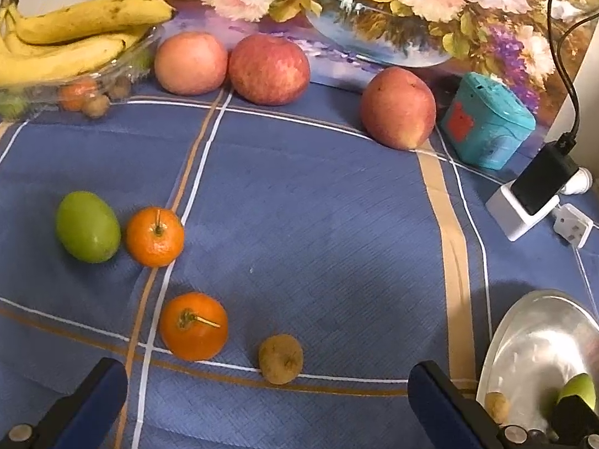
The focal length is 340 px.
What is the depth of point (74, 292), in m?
0.189
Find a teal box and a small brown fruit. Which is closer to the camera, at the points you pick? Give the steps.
Teal box: at (485, 127), depth ≈ 27.2 cm
Small brown fruit: at (281, 359), depth ≈ 17.1 cm
Compare the depths: 17.1 < 27.2
Closer: small brown fruit
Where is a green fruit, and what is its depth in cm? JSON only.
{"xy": [88, 226], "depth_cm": 18.3}
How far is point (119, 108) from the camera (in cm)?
28.2
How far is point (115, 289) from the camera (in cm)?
19.5
